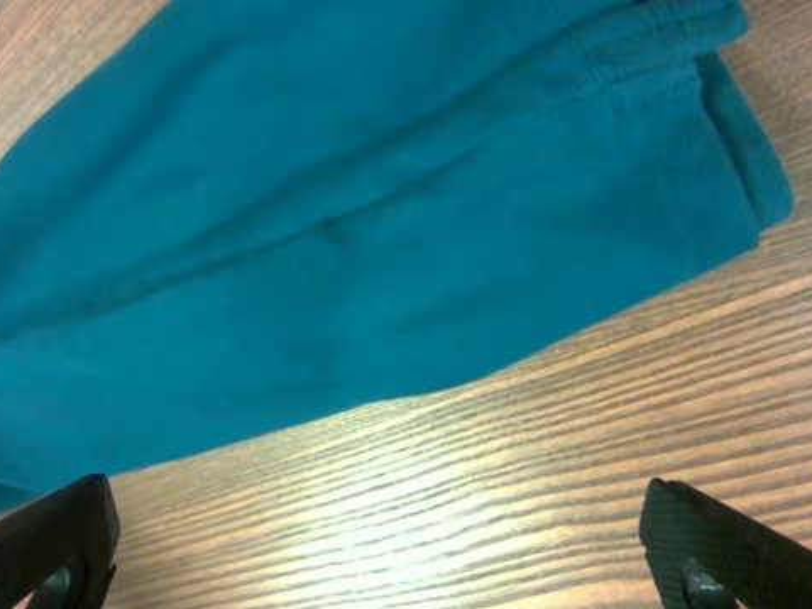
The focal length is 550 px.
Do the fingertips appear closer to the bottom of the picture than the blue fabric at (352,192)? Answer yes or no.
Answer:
Yes.
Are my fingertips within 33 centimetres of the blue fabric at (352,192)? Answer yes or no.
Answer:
Yes.
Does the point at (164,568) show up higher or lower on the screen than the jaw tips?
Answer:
Lower.
